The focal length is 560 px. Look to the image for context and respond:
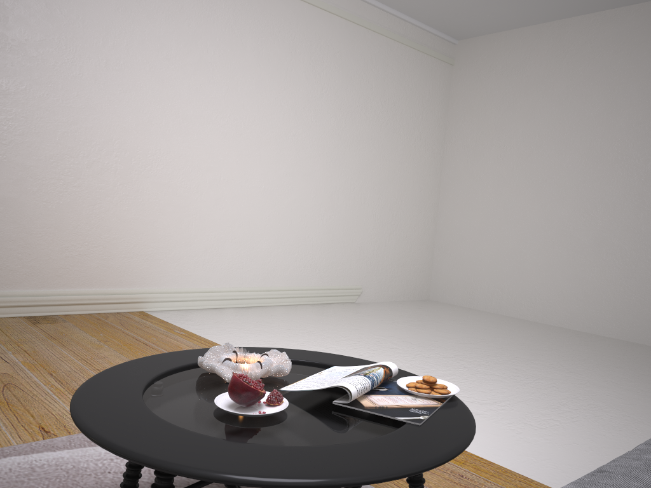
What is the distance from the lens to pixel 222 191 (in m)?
4.93

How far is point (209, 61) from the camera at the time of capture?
4.73 metres

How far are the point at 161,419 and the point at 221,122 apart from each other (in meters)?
4.04

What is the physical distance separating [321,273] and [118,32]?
113 inches

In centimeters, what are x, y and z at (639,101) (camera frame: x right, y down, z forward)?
(276, -135, 535)

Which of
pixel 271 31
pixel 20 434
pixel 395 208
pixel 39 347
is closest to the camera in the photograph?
pixel 20 434

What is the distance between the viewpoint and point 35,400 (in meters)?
2.38

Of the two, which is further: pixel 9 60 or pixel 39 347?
pixel 9 60

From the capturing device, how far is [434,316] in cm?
577

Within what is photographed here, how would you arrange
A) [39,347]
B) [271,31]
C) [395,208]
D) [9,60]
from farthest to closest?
[395,208]
[271,31]
[9,60]
[39,347]

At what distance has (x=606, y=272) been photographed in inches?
217

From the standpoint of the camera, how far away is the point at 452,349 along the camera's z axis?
4243 millimetres

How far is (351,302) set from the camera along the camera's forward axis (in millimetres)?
6116

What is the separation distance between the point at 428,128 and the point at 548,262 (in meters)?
2.12

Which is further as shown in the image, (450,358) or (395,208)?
(395,208)

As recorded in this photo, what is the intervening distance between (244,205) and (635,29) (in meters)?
4.08

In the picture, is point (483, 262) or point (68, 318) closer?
point (68, 318)

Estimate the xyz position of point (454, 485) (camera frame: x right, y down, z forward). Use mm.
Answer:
(371, 834, 1953)

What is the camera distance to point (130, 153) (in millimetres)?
4353

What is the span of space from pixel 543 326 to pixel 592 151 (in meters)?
1.83

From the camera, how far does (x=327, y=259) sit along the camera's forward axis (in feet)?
19.2

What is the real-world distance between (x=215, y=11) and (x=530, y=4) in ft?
10.2

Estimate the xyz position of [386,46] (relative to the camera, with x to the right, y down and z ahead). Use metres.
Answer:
(0.42, -2.17, 6.14)
